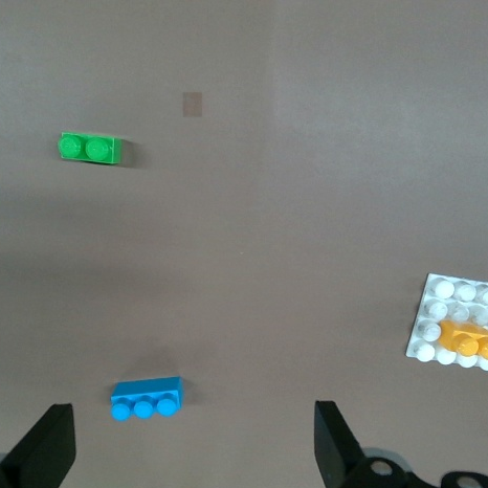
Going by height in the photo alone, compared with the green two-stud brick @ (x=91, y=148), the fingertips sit lower.
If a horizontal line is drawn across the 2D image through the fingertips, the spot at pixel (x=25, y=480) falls below it.
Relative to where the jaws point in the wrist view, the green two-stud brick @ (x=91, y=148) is 15.9 cm up.
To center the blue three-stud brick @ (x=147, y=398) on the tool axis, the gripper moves 9.4 cm to the left and 16.8 cm down.
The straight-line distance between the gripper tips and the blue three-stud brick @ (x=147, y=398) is 42.5 cm.
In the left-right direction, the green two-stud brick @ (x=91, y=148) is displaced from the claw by 14.1 cm to the left.
